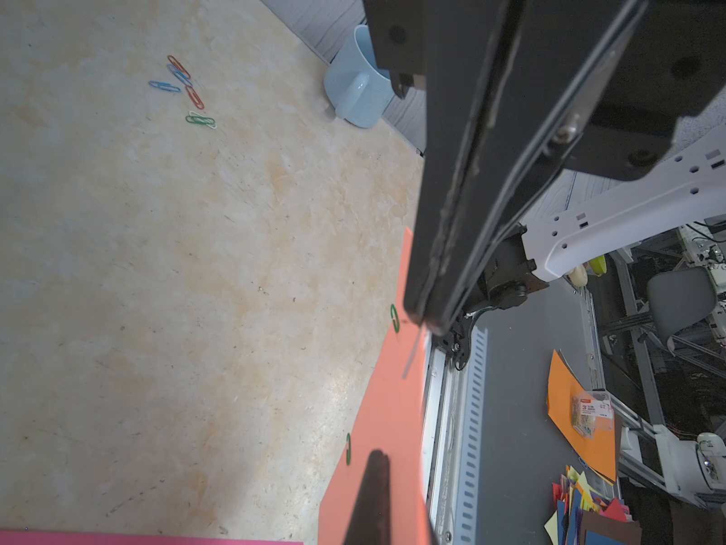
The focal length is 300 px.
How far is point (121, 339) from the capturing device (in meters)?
0.25

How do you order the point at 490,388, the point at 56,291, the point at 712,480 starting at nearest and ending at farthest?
1. the point at 56,291
2. the point at 490,388
3. the point at 712,480

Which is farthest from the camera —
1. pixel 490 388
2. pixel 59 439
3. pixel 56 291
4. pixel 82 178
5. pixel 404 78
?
pixel 490 388

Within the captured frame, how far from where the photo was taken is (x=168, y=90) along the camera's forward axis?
0.35 meters

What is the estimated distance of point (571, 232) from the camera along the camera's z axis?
32.9 cm

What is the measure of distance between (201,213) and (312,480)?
0.27m

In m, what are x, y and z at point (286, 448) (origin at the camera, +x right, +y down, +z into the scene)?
(-0.071, 0.154, 0.281)

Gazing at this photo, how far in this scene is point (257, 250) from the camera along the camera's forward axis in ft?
1.10

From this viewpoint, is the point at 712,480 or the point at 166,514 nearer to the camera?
the point at 166,514

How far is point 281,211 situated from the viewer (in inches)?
14.57

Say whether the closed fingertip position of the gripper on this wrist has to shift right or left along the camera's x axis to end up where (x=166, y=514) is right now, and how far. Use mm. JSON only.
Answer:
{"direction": "left", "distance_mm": 149}

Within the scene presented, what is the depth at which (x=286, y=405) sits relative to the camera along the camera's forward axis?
0.29m

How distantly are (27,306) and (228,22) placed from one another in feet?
1.28

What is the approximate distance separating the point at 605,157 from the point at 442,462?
1.243ft

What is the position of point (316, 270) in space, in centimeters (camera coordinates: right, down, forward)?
(-5.3, -0.1, 36.9)

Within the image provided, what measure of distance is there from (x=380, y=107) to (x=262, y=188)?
9.57 inches

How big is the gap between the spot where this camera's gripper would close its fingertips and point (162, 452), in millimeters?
224

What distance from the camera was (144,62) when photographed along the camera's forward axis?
34.2 cm

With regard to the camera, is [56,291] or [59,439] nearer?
[59,439]

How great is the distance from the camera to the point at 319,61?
0.51 metres

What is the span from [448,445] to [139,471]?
1.073ft

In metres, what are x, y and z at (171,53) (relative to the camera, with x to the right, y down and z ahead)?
(-0.211, -0.226, 0.364)

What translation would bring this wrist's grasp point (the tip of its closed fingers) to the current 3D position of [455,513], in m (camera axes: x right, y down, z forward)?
(0.107, 0.219, 0.258)

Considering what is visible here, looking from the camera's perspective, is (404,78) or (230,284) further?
(230,284)

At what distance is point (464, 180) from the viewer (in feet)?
0.20

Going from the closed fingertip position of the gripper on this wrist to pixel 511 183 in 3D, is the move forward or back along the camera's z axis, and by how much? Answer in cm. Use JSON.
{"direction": "back", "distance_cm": 3.3}

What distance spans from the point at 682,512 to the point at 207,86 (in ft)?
3.96
